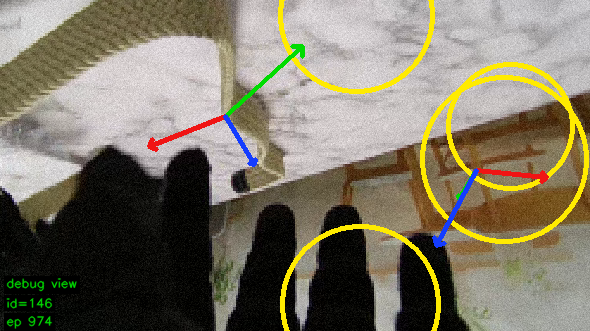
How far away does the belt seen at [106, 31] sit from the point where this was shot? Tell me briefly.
127 millimeters.
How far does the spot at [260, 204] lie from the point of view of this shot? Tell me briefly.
Somewhere near 895 millimeters.
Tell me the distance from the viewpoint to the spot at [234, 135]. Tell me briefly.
Roughly 362 millimeters from the viewpoint.
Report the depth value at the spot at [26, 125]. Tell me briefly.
Roughly 264 millimeters.
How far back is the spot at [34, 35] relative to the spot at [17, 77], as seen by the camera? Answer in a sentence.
The spot at [34, 35] is farther by 37 millimeters.
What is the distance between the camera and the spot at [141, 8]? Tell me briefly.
132 millimeters from the camera.
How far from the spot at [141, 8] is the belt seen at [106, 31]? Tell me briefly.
Around 16 millimeters, point to point.
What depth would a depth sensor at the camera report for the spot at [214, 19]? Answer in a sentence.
I'd say 156 millimeters.
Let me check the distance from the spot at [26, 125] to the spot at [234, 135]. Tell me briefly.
Just about 184 millimeters.
